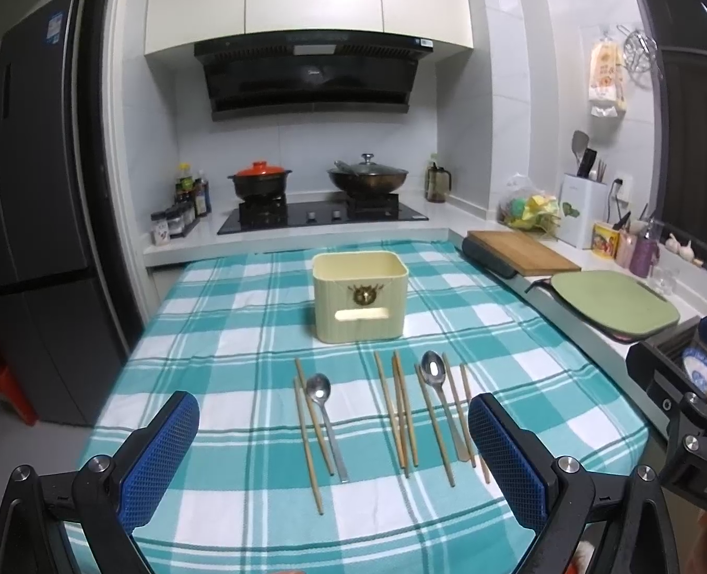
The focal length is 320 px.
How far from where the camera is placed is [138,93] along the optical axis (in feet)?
2.508

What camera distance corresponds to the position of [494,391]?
1.464 ft

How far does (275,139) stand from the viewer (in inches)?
53.08

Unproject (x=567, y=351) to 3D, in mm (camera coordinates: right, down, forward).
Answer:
(420, 118, 520)

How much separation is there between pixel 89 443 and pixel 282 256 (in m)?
0.741

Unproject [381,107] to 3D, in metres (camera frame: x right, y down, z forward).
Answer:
(0.148, -0.861, 1.371)

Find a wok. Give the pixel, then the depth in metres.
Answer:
[367, 175], 1.110 metres

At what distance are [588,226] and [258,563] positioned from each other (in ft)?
4.042

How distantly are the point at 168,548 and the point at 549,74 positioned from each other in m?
1.545

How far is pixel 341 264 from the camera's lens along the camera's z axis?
2.078 feet

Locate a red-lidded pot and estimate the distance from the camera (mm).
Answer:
(260, 176), 1087 mm

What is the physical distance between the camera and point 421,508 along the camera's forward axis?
0.913ft

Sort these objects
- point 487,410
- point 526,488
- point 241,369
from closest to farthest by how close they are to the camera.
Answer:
point 526,488, point 487,410, point 241,369

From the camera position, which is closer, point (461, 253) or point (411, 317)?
point (411, 317)

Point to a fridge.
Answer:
(21, 219)

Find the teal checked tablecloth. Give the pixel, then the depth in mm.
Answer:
[240,334], 584 mm

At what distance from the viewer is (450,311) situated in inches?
26.13

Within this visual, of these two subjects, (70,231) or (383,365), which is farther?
(70,231)

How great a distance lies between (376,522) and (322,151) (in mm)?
1456

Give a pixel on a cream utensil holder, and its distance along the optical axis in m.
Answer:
(360, 296), 0.530 m

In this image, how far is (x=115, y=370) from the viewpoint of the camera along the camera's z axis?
95.8 cm

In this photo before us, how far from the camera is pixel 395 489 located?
0.304 meters
